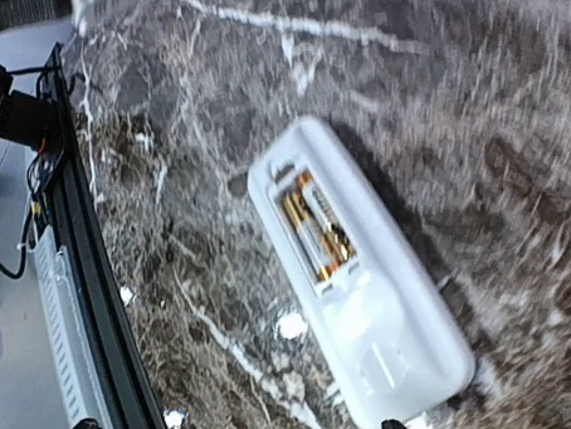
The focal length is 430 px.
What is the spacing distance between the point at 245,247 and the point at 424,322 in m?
0.109

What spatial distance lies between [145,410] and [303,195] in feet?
0.581

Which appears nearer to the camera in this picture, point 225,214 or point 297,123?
point 297,123

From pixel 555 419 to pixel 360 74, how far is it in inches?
6.49

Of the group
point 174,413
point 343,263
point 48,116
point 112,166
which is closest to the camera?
point 343,263

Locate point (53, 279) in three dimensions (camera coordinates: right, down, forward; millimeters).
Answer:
(-223, 63, 371)

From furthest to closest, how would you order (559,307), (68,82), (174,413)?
(68,82), (174,413), (559,307)

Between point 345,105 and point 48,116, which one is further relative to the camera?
point 48,116

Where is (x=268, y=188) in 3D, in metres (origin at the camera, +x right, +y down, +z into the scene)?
(-0.007, -0.012, 0.190)

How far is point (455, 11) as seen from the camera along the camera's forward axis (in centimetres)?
16.8

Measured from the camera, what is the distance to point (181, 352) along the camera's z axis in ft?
0.765

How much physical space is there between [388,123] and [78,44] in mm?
496

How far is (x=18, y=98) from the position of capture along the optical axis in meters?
0.423

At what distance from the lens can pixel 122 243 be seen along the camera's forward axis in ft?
0.990

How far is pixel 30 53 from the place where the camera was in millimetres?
587

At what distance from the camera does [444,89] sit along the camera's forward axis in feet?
0.546

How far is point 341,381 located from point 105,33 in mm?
461

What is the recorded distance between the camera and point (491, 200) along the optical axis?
146mm

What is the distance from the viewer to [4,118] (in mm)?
411

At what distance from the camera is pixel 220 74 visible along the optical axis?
0.267 meters

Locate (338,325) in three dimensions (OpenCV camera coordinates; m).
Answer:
(0.020, 0.040, 0.153)

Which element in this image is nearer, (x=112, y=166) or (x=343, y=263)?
(x=343, y=263)

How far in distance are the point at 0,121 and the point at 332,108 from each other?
0.407 m
